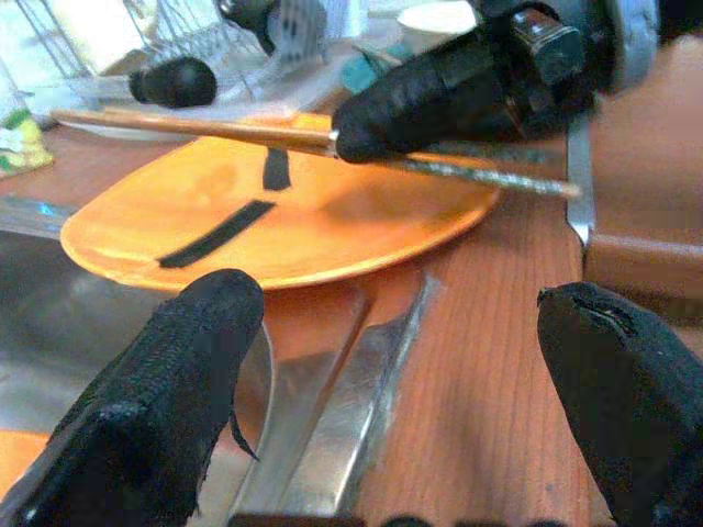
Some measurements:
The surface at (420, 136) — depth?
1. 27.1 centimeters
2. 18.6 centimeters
2
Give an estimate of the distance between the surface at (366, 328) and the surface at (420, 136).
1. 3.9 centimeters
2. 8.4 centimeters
2
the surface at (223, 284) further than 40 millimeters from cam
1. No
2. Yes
2
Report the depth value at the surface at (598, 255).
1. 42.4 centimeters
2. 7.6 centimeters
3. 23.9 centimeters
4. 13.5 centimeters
3
